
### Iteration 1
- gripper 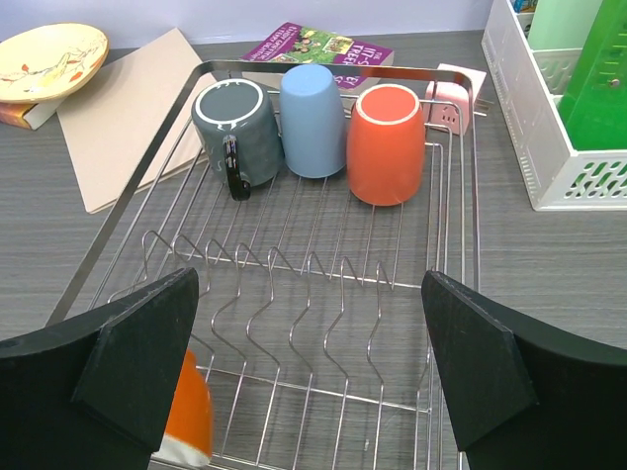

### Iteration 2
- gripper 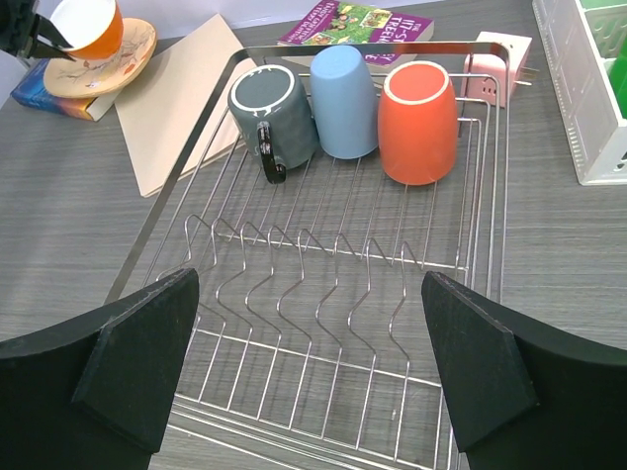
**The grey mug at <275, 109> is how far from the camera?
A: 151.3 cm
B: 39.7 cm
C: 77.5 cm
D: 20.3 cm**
B

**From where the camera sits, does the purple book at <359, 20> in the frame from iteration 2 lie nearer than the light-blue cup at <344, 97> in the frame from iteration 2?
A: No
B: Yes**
A

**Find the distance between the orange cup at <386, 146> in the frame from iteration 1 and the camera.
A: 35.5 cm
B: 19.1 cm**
A

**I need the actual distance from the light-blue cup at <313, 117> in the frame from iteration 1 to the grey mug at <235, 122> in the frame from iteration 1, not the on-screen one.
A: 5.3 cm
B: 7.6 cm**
B

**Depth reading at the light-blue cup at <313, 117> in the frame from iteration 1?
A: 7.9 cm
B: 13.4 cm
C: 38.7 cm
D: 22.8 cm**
C

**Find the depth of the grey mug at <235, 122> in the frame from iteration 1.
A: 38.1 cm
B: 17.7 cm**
A

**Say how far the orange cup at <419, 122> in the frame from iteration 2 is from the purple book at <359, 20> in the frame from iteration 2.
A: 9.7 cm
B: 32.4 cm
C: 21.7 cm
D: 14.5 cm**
B

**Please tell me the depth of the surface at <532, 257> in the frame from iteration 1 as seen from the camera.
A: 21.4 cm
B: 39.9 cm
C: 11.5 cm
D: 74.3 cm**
B

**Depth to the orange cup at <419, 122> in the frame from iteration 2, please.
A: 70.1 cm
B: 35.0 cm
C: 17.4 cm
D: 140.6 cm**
B

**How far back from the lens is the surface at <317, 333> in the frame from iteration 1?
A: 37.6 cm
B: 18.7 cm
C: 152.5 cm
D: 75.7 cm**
A

